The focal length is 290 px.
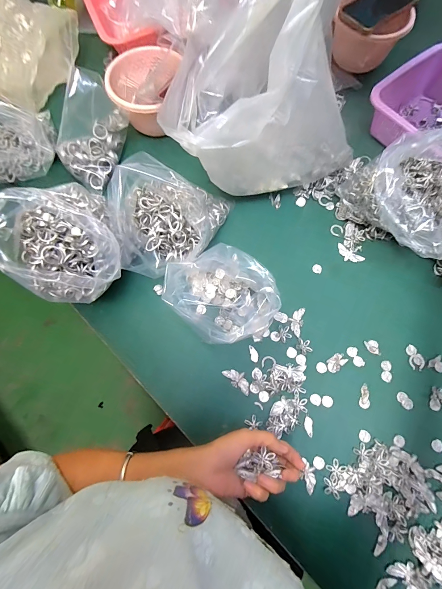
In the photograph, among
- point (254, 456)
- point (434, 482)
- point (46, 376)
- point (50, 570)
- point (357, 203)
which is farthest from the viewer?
point (46, 376)

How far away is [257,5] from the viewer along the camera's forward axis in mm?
327

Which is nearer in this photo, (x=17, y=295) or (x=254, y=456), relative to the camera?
(x=254, y=456)

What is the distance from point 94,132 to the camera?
1.670 ft

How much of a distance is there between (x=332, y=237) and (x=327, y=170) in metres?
0.113

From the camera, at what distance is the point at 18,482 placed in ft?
0.752

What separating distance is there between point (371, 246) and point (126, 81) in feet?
1.766

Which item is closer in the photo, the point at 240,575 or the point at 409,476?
the point at 240,575

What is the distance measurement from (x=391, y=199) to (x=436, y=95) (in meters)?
0.321

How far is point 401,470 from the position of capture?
387 millimetres

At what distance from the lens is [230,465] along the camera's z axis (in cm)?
32.6

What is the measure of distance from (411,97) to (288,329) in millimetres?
535

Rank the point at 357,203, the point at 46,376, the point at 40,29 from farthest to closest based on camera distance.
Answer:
the point at 46,376 > the point at 40,29 > the point at 357,203

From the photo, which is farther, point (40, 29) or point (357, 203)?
point (40, 29)

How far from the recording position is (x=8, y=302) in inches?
45.37

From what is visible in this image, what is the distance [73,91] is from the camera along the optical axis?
17.01 inches

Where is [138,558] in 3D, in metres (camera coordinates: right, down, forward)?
(-0.057, 0.182, 0.200)

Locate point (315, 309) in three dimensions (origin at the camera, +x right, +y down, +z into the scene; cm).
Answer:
(15.1, 2.5, 46.2)

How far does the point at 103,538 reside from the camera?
0.206m

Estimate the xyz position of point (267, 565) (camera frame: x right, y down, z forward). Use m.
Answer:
(0.038, 0.221, 0.235)

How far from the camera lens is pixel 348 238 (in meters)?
0.498

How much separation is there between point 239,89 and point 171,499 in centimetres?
46.2

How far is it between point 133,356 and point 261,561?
0.962 feet
